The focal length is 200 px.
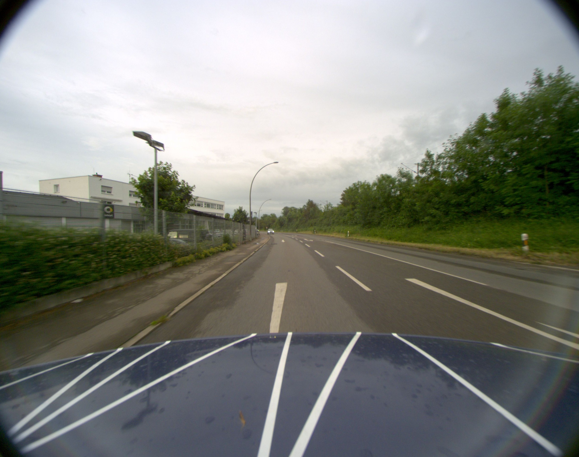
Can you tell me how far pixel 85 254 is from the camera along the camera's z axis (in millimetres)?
4535

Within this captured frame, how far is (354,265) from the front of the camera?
8.35m

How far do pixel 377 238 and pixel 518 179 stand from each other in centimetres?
1273

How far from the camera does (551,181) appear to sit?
9927 millimetres

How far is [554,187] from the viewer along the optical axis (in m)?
10.4

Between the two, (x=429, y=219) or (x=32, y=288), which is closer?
(x=32, y=288)

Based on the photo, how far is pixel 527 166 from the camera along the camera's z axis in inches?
433

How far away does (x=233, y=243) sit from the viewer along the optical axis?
1738 cm

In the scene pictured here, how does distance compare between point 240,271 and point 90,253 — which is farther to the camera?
point 240,271

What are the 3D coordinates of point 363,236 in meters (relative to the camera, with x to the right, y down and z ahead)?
(9.41, 0.74, 26.05)

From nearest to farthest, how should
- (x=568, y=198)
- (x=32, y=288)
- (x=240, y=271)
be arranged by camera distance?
1. (x=32, y=288)
2. (x=240, y=271)
3. (x=568, y=198)

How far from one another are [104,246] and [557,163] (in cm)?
1989

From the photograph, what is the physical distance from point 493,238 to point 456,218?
3.88m

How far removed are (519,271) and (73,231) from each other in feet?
41.5

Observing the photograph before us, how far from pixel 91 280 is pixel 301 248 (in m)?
13.0

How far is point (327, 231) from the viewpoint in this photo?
44.0 m

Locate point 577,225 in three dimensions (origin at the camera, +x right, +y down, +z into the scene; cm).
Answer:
(1226, -22, 870)

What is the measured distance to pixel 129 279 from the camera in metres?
5.65

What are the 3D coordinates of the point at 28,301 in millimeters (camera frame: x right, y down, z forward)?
(-4466, 1201, 3461)

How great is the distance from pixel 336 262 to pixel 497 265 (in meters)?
5.96

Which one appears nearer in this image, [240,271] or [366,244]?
[240,271]

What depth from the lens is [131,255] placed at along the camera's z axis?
578cm

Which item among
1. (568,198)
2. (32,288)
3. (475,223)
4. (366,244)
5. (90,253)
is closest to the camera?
(32,288)
